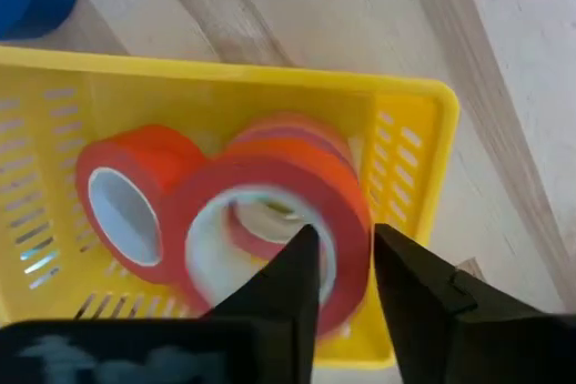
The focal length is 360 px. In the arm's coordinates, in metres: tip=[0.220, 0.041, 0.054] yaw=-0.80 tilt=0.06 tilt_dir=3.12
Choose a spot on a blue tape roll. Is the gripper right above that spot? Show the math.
Blue tape roll: at (22, 10)
Where the gripper would land: (355, 246)
Error right in the picture ≈ -0.111 m
Error up in the picture ≈ 0.067 m
Picture right, in the arm's axes = (cos(yaw), sin(yaw)) = (cos(-0.80), sin(-0.80)) = (0.697, -0.717)
Picture up, in the arm's axes = (-sin(yaw), cos(yaw)) = (0.717, 0.697)
Move = error right × picture right + error up × picture up = -0.111 × (0.697, -0.717) + 0.067 × (0.717, 0.697) = (-0.029, 0.126) m
New position = tip + move = (0.220, 0.041) + (-0.029, 0.126) = (0.191, 0.167) m
Length of the move = √((-0.029)² + 0.126²) = 0.129 m
Lined up (within 0.02 m)? 0.129 ≥ 0.02, so no
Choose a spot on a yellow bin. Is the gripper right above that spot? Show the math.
Yellow bin: at (53, 100)
Where the gripper would land: (355, 246)
Error right in the picture ≈ -0.114 m
Error up in the picture ≈ 0.037 m
Picture right, in the arm's axes = (cos(yaw), sin(yaw)) = (cos(-0.80), sin(-0.80)) = (0.697, -0.717)
Picture up, in the arm's axes = (-sin(yaw), cos(yaw)) = (0.717, 0.697)
Move = error right × picture right + error up × picture up = -0.114 × (0.697, -0.717) + 0.037 × (0.717, 0.697) = (-0.053, 0.108) m
New position = tip + move = (0.220, 0.041) + (-0.053, 0.108) = (0.167, 0.149) m
Length of the move = √((-0.053)² + 0.108²) = 0.120 m
Lined up (within 0.02 m)? 0.120 ≥ 0.02, so no
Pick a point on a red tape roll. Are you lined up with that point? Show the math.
Red tape roll: at (130, 167)
Where the gripper would land: (355, 246)
Error right in the picture ≈ -0.079 m
Error up in the picture ≈ 0.016 m
Picture right, in the arm's axes = (cos(yaw), sin(yaw)) = (cos(-0.80), sin(-0.80)) = (0.697, -0.717)
Picture up, in the arm's axes = (-sin(yaw), cos(yaw)) = (0.717, 0.697)
Move = error right × picture right + error up × picture up = -0.079 × (0.697, -0.717) + 0.016 × (0.717, 0.697) = (-0.044, 0.068) m
New position = tip + move = (0.220, 0.041) + (-0.044, 0.068) = (0.176, 0.109) m
Length of the move = √((-0.044)² + 0.068²) = 0.081 m
Lined up (within 0.02 m)? 0.081 ≥ 0.02, so no
